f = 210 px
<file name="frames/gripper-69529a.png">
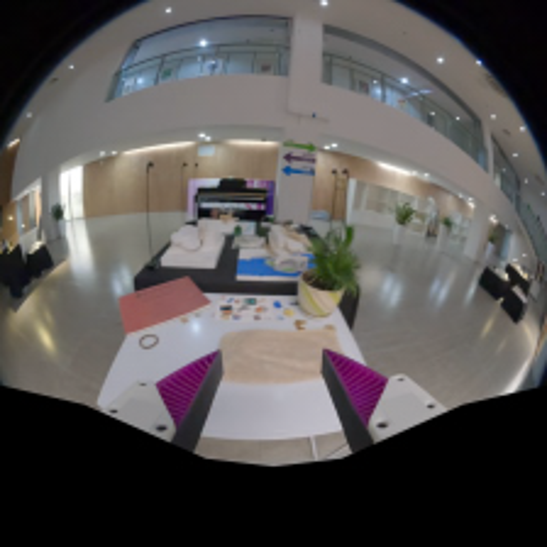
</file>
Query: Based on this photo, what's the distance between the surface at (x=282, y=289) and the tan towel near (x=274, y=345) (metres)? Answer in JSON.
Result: {"value_m": 0.44}
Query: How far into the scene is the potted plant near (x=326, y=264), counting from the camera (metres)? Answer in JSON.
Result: {"value_m": 0.72}
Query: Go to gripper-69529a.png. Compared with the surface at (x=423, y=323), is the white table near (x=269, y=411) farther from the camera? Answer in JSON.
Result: {"value": false}
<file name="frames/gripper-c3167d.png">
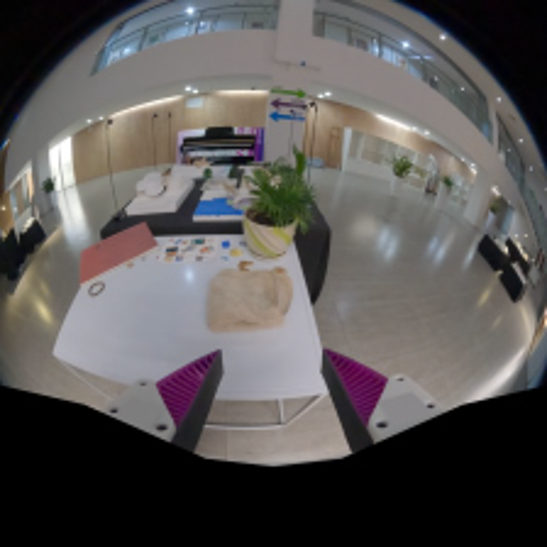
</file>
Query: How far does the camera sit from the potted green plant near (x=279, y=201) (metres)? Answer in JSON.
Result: {"value_m": 0.60}
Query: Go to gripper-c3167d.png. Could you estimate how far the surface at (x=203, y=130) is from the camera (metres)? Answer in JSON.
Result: {"value_m": 4.34}
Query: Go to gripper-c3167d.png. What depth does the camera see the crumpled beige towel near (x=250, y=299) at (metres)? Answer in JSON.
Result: {"value_m": 0.57}
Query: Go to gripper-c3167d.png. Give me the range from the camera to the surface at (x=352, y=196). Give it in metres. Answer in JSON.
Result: {"value_m": 3.77}
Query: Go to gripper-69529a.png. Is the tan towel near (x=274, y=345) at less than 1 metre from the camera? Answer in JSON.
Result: {"value": true}
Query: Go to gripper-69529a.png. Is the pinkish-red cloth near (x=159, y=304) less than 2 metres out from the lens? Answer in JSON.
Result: {"value": true}
